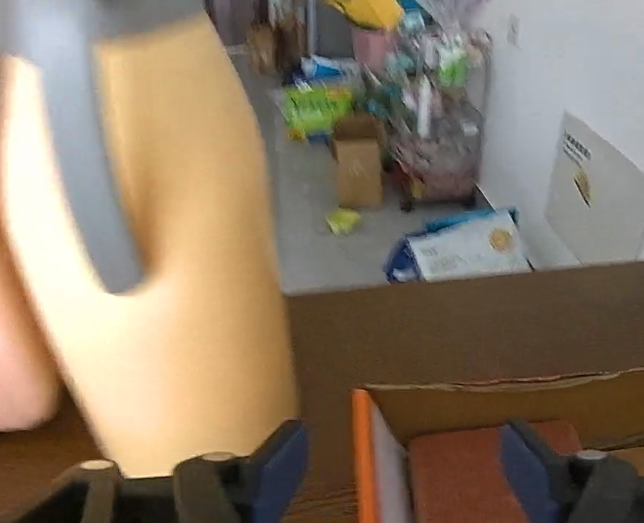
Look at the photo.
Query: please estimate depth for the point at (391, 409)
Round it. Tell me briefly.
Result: 30 centimetres, roughly.
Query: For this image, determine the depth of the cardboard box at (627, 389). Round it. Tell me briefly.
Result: 30 centimetres.
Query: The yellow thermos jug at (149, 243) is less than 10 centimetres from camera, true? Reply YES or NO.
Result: NO
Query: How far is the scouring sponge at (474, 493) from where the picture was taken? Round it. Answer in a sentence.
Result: The depth is 27 centimetres.
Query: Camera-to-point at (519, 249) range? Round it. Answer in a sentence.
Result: It's about 139 centimetres away.
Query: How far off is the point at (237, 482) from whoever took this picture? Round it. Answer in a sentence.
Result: It's roughly 10 centimetres from the lens.
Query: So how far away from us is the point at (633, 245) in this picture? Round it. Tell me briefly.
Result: About 108 centimetres from the camera.
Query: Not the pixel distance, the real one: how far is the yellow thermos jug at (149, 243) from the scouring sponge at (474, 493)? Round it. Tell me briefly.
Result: Around 20 centimetres, point to point.
